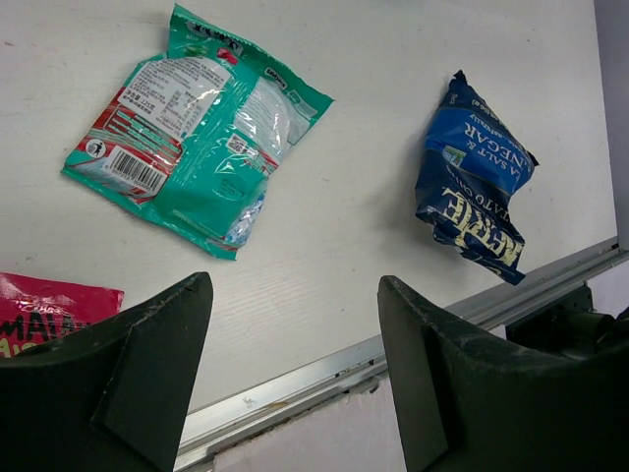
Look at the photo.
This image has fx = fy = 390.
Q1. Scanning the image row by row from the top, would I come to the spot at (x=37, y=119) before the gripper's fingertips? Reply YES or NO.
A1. YES

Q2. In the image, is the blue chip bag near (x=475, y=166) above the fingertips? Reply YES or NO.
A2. YES

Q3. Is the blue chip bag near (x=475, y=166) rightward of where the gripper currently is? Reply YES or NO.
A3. YES

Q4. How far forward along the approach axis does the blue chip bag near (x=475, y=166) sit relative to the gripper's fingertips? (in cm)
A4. 21 centimeters

